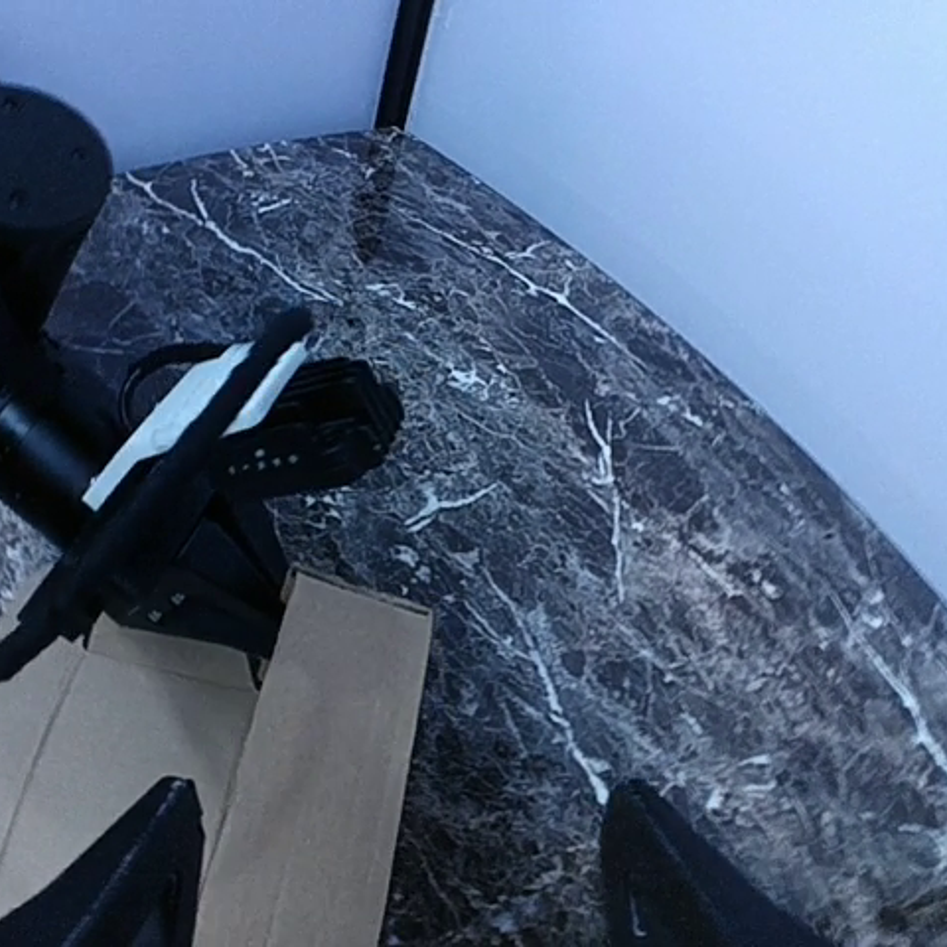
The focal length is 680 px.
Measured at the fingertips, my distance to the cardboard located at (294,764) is 0.10 metres.
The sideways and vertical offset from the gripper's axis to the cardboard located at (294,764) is 0.03 metres left and 0.07 metres down.
